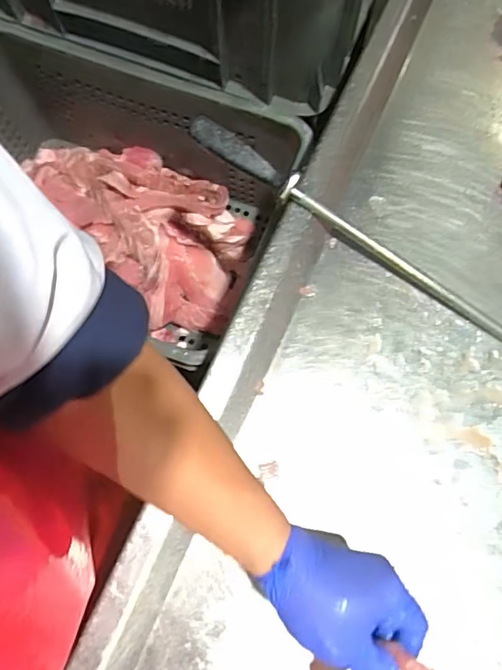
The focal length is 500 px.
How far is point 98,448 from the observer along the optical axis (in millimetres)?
332

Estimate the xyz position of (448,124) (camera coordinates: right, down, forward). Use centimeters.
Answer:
(23.1, -24.6, 57.6)

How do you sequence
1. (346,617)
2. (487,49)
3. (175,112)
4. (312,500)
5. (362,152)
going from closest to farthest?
(346,617) → (312,500) → (362,152) → (487,49) → (175,112)

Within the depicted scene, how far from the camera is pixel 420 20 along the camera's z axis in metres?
0.597

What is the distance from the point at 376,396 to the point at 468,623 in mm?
212

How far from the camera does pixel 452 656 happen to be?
433 millimetres

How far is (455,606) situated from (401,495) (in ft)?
0.334

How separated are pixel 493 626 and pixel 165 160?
76.6cm

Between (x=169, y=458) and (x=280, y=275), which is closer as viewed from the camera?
(x=169, y=458)

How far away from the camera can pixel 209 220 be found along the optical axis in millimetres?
841

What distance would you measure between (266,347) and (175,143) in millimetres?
454

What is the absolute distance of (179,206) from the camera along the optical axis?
807 mm

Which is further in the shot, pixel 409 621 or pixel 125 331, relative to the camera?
pixel 409 621

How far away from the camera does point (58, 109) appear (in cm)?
79.7

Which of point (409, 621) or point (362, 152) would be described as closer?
point (409, 621)

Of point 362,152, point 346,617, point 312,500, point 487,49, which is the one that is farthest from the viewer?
point 487,49

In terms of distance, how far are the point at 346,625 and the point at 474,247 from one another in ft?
1.303

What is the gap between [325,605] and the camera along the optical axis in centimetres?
33.7

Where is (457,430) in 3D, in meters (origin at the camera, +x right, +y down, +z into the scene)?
(0.203, 0.093, 0.489)

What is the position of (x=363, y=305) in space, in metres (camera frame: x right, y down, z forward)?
(0.117, -0.031, 0.517)

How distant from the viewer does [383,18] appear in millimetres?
591

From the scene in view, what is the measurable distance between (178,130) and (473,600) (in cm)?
69.5

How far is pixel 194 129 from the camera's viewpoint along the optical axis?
1.629ft
